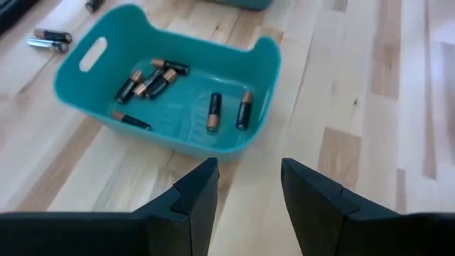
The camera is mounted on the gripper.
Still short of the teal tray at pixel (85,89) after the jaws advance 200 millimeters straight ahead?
Nope

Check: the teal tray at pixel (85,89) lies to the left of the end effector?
Yep

